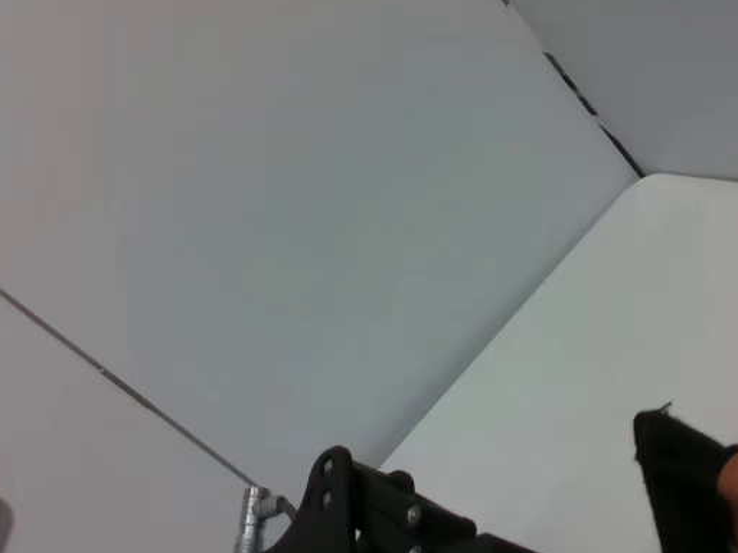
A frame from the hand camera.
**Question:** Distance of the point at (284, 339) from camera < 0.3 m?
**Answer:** No.

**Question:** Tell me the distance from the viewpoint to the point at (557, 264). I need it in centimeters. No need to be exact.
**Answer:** Approx. 77 cm.

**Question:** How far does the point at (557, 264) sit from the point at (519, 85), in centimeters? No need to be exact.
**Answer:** Approx. 16 cm.

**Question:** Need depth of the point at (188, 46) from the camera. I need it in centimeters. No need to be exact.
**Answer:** Approx. 62 cm.

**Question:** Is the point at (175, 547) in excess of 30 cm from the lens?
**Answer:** Yes.

